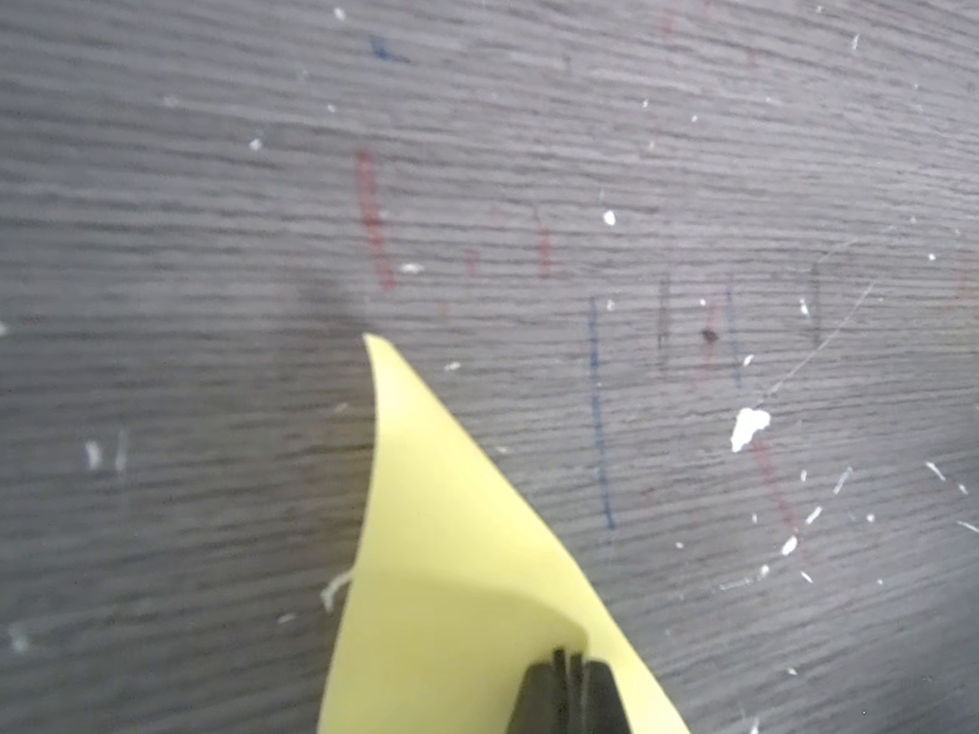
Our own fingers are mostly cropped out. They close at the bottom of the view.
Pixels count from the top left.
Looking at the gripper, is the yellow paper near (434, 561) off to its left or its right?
left
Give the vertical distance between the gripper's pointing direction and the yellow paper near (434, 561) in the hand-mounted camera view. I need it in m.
up by 0.027
